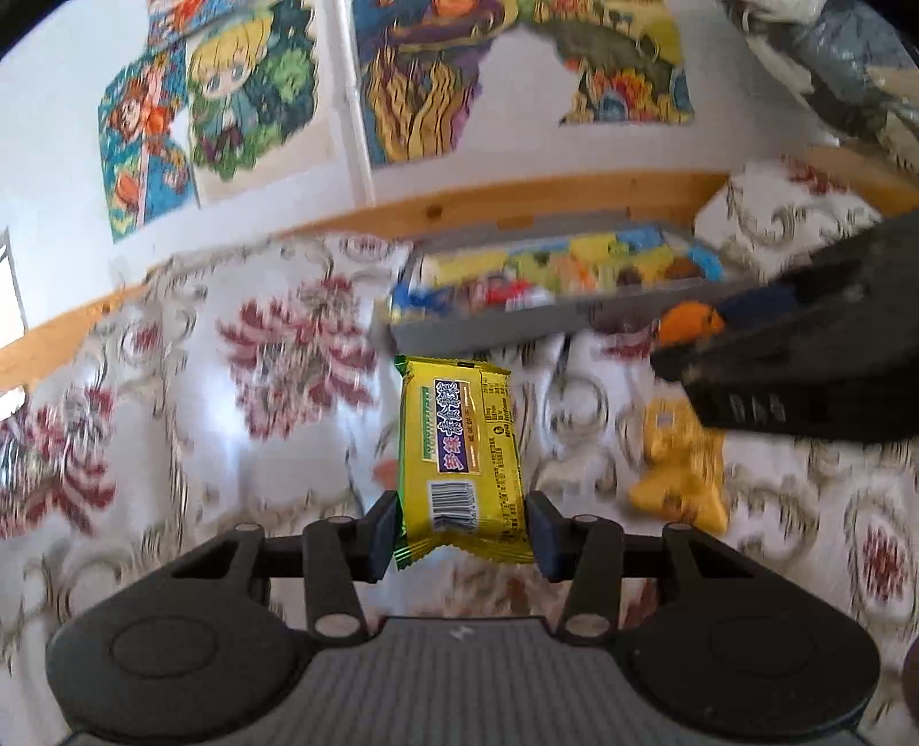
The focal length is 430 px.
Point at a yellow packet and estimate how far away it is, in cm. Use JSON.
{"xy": [460, 493], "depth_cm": 15.2}
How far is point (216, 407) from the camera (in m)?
0.28
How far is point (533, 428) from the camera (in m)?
0.28
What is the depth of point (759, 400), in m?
0.09
